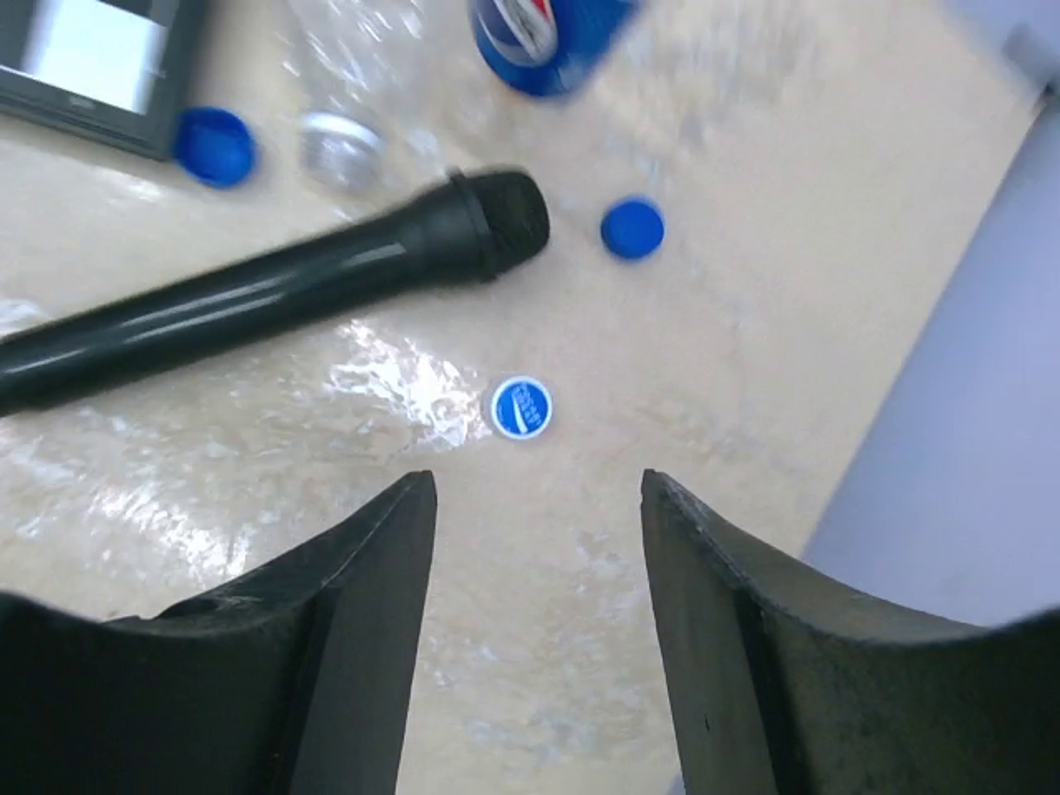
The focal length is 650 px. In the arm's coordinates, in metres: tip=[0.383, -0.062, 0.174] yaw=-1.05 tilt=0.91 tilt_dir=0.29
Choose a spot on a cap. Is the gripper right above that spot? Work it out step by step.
Cap: pixel (216, 153)
Going straight down, the gripper lands at: (442, 447)
Offset right in the picture ≈ -0.094 m
Offset up in the picture ≈ 0.121 m
Picture right, in the arm's axes = (cos(yaw), sin(yaw)) = (cos(-1.05), sin(-1.05)) = (0.498, -0.867)
Picture up, in the arm's axes = (-sin(yaw), cos(yaw)) = (0.867, 0.498)
Move = offset right × picture right + offset up × picture up = -0.094 × (0.498, -0.867) + 0.121 × (0.867, 0.498) = (0.058, 0.142) m
Goal = tip + move = (0.383, -0.062) + (0.058, 0.142) = (0.441, 0.080) m
Length of the move = √(0.058² + 0.142²) = 0.153 m
Lined up (within 0.02 m)? 0.153 ≥ 0.02, so no
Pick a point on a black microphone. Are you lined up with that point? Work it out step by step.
Black microphone: pixel (481, 224)
Going straight down, the gripper lands at: (442, 447)
Offset right in the picture ≈ 0.008 m
Offset up in the picture ≈ 0.091 m
Picture right, in the arm's axes = (cos(yaw), sin(yaw)) = (cos(-1.05), sin(-1.05)) = (0.498, -0.867)
Picture up, in the arm's axes = (-sin(yaw), cos(yaw)) = (0.867, 0.498)
Move = offset right × picture right + offset up × picture up = 0.008 × (0.498, -0.867) + 0.091 × (0.867, 0.498) = (0.083, 0.038) m
Goal = tip + move = (0.383, -0.062) + (0.083, 0.038) = (0.466, -0.024) m
Length of the move = √(0.083² + 0.038²) = 0.091 m
Lined up (within 0.02 m)? 0.091 ≥ 0.02, so no
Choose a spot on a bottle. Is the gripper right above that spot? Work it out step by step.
Bottle: pixel (542, 45)
Going straight down, the gripper lands at: (442, 447)
Offset right in the picture ≈ 0.018 m
Offset up in the picture ≈ 0.134 m
Picture right, in the arm's axes = (cos(yaw), sin(yaw)) = (cos(-1.05), sin(-1.05)) = (0.498, -0.867)
Picture up, in the arm's axes = (-sin(yaw), cos(yaw)) = (0.867, 0.498)
Move = offset right × picture right + offset up × picture up = 0.018 × (0.498, -0.867) + 0.134 × (0.867, 0.498) = (0.125, 0.051) m
Goal = tip + move = (0.383, -0.062) + (0.125, 0.051) = (0.508, -0.011) m
Length of the move = √(0.125² + 0.051²) = 0.135 m
Lined up (within 0.02 m)? 0.135 ≥ 0.02, so no
